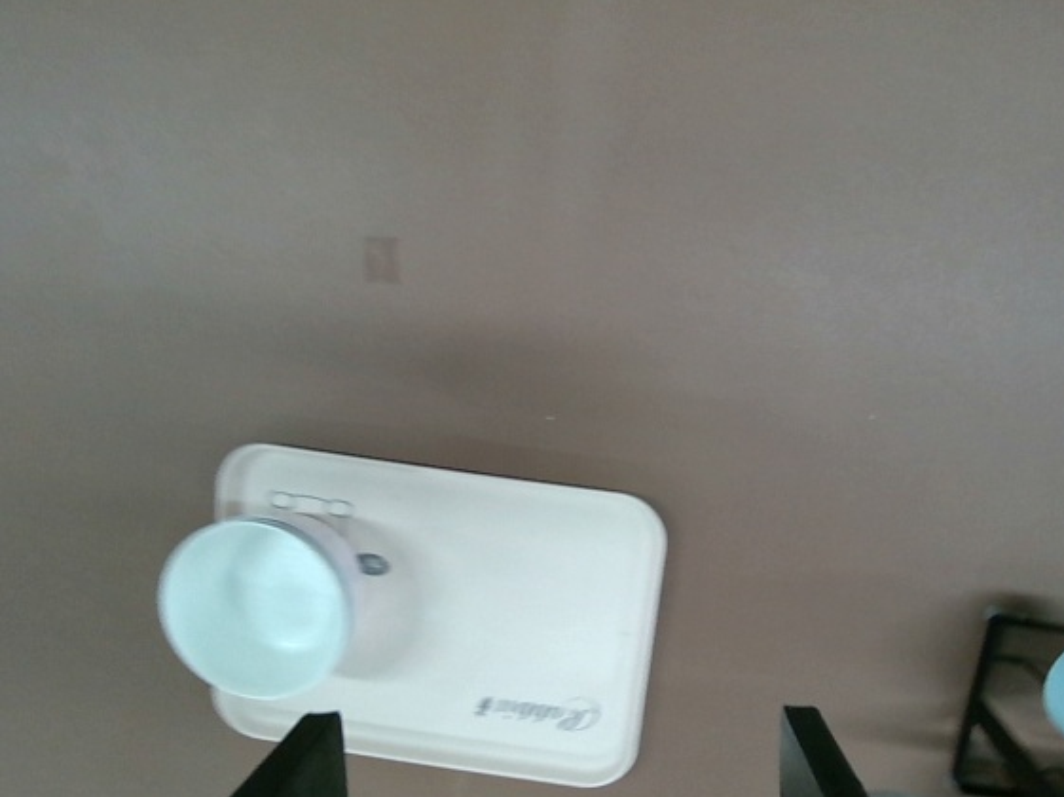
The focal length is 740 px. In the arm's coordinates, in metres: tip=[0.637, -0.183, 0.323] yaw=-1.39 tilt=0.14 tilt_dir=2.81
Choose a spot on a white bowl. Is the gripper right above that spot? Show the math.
White bowl: at (255, 610)
Where the gripper would land: (630, 434)
Error right in the picture ≈ -0.262 m
Error up in the picture ≈ -0.117 m
Picture right, in the arm's axes = (cos(yaw), sin(yaw)) = (cos(-1.39), sin(-1.39)) = (0.180, -0.984)
Picture up, in the arm's axes = (-sin(yaw), cos(yaw)) = (0.984, 0.180)
Move = error right × picture right + error up × picture up = -0.262 × (0.180, -0.984) + (-0.117) × (0.984, 0.180) = (-0.162, 0.237) m
Goal = tip + move = (0.637, -0.183) + (-0.162, 0.237) = (0.475, 0.054) m
Length of the move = √((-0.162)² + 0.237²) = 0.287 m
Lined up (within 0.02 m)? 0.287 ≥ 0.02, so no
